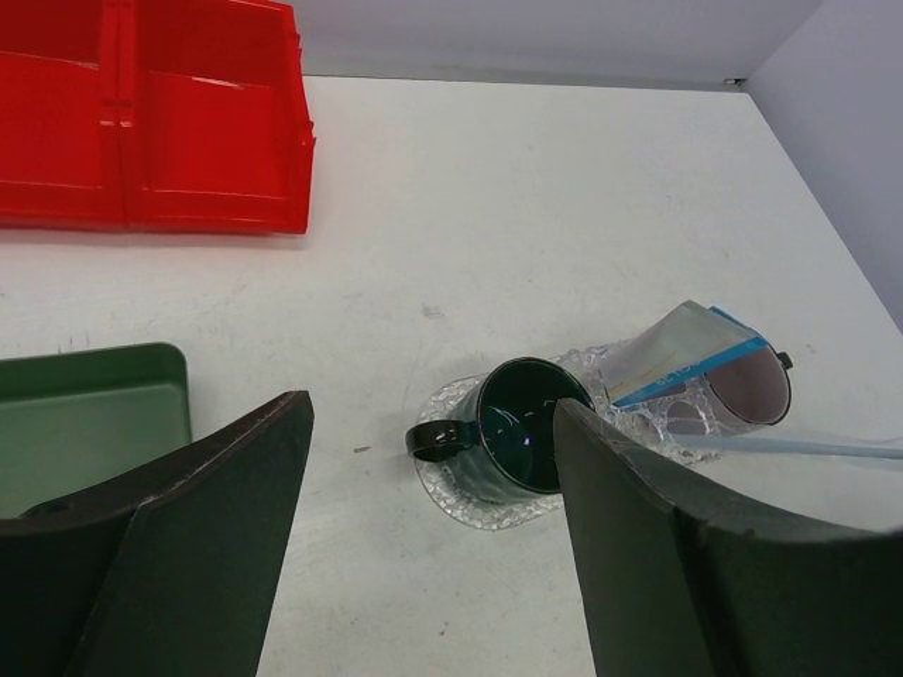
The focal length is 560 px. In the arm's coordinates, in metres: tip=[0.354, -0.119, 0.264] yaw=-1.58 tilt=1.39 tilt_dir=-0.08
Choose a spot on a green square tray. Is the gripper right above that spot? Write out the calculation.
Green square tray: at (85, 408)
Going straight down, the gripper lands at: (305, 540)
Gap right in the image ≈ -0.144 m
Gap up in the image ≈ 0.067 m
Image right, in the arm's axes = (cos(yaw), sin(yaw)) = (cos(-1.58), sin(-1.58)) = (-0.009, -1.000)
Image up, in the arm's axes = (-sin(yaw), cos(yaw)) = (1.000, -0.009)
Move = gap right × image right + gap up × image up = -0.144 × (-0.009, -1.000) + 0.067 × (1.000, -0.009) = (0.068, 0.143) m
Goal = tip + move = (0.354, -0.119) + (0.068, 0.143) = (0.422, 0.024) m
Length of the move = √(0.068² + 0.143²) = 0.158 m
Lined up (within 0.02 m)? 0.158 ≥ 0.02, so no
